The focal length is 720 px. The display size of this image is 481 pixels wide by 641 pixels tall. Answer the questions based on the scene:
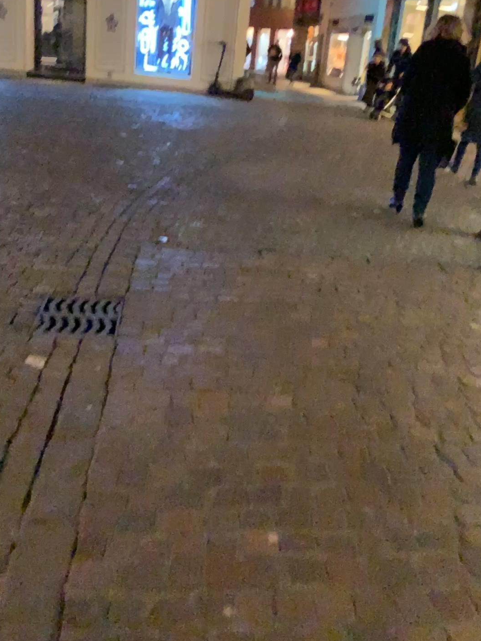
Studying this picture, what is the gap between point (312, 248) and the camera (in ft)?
15.9

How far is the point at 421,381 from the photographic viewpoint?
304 centimetres

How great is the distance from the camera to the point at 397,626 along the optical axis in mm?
1735

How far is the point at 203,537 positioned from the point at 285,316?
1.78 meters

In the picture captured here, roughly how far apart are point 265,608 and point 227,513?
38 centimetres

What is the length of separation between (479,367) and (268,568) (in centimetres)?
173

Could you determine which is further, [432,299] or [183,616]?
[432,299]

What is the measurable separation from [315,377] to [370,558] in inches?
43.6

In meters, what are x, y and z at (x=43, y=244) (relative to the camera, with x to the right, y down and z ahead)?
(-1.23, -0.47, 4.48)

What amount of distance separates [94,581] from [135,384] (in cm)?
111

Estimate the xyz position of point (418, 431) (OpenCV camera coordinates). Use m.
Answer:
(0.64, 0.40, 2.62)

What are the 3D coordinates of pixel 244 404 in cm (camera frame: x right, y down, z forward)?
(2, 32, 273)

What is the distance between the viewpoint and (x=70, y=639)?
1644 millimetres

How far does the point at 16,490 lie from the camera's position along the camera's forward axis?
2149 millimetres

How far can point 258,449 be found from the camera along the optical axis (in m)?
2.44

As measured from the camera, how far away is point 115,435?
2.48 metres

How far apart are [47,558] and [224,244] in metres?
3.11

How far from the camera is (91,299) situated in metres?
3.71

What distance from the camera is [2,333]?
10.5 feet
